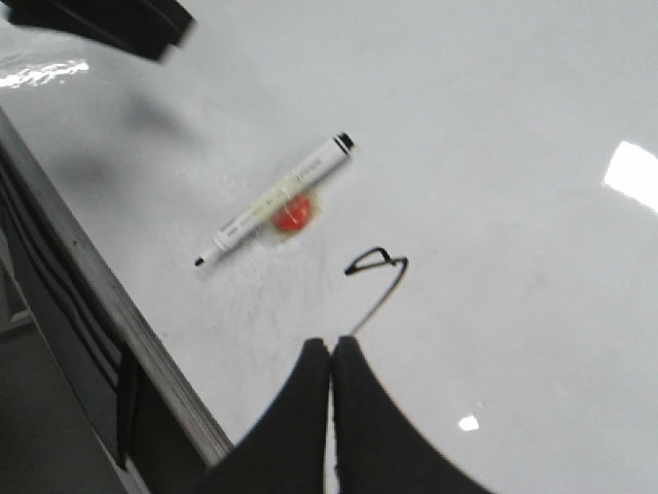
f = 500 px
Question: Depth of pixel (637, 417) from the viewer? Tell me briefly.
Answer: Depth: 25.0 cm.

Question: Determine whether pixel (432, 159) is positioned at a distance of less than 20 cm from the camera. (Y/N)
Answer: N

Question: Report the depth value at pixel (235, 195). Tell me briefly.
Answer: 37.6 cm, roughly.

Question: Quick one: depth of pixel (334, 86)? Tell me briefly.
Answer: Pixel (334, 86) sits about 36.9 cm away.

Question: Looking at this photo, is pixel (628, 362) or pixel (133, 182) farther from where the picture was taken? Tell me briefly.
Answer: I'd go with pixel (133, 182).

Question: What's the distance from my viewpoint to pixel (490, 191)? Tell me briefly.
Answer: It's 30.6 cm away.

